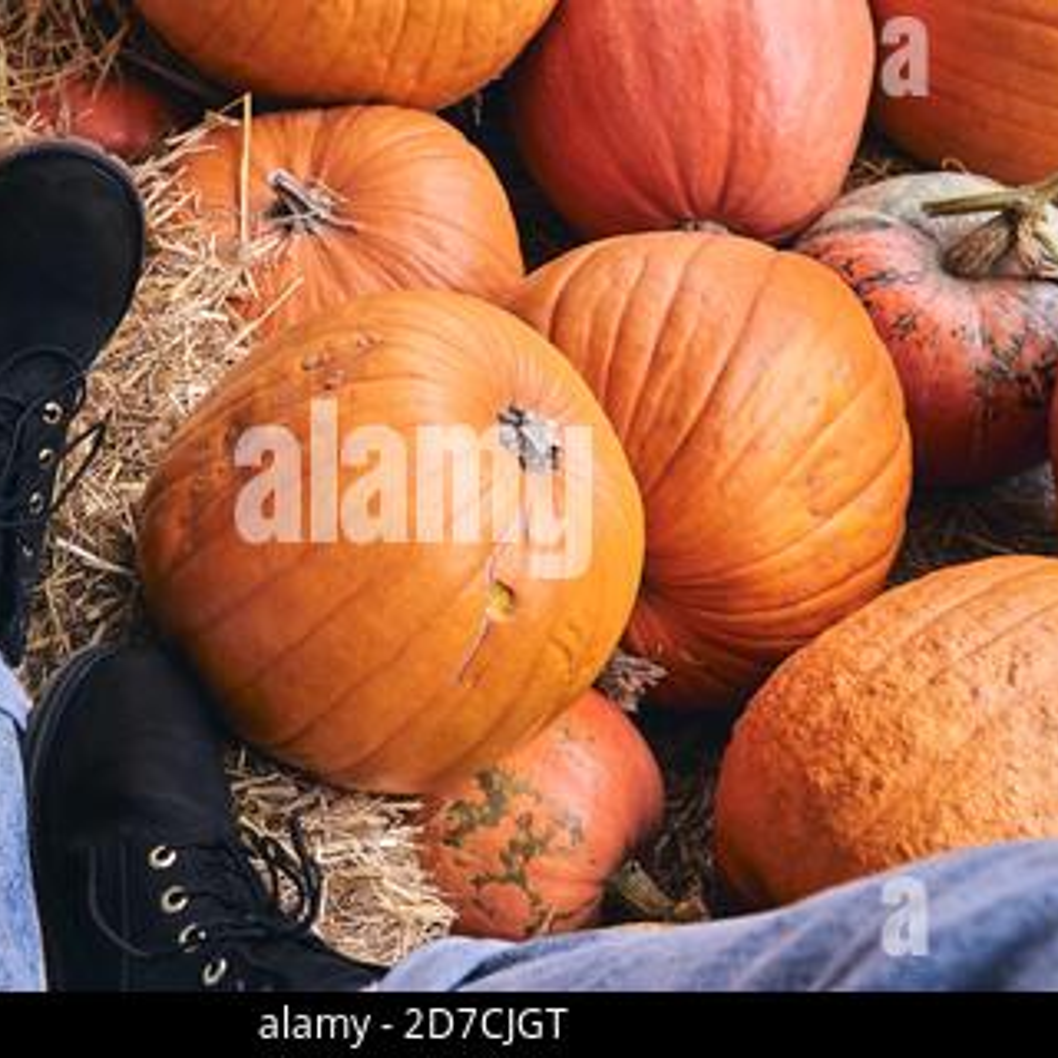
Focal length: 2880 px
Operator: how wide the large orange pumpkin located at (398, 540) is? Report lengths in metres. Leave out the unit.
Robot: 0.25
